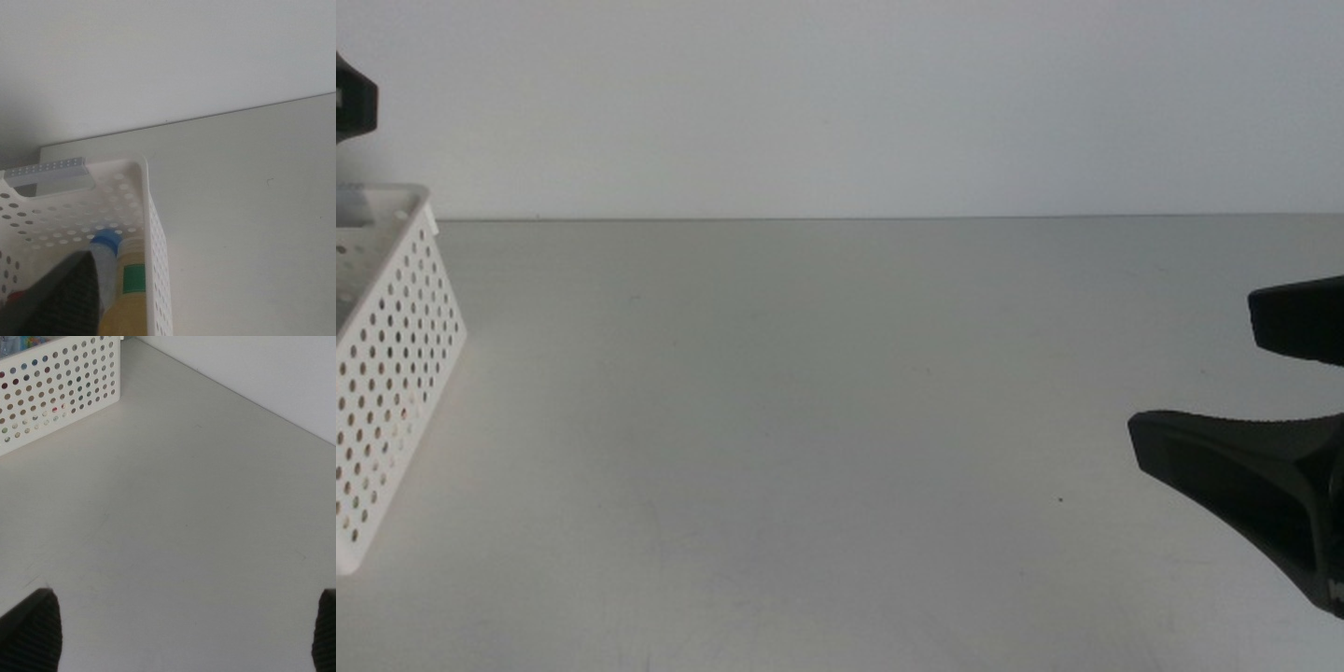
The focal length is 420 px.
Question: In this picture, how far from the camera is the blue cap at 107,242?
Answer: 47 cm.

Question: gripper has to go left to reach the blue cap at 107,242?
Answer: Yes.

